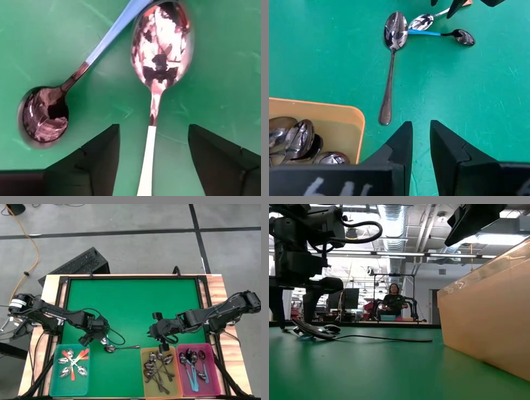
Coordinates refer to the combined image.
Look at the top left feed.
(1) depth of the pale handle near (145, 162)
Give it in cm.
Solution: about 12.0 cm
(2) Is the pale-handled spoon near (161, 42) more than 5 cm from where the picture was taken? Write 1 for yes and 0 for no.
Solution: 1
(3) dist the pale handle near (145, 162) to the pale-handled spoon near (161, 42)? Give it in cm.
Solution: about 7.4 cm
